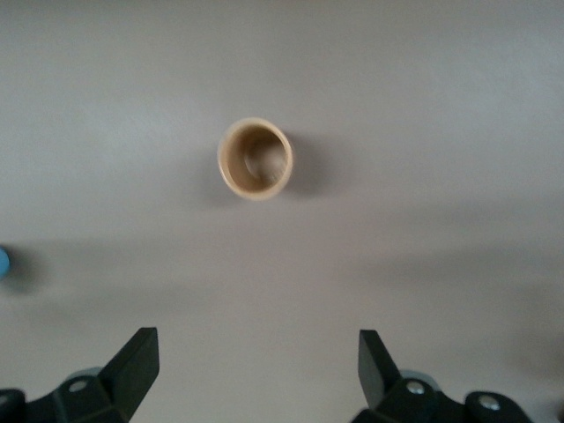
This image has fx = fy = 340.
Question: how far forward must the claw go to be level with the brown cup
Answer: It's 0.333 metres.

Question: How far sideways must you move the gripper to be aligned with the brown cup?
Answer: It comes to 0.026 metres left.

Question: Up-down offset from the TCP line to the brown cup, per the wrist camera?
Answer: Target offset 0.104 metres up.

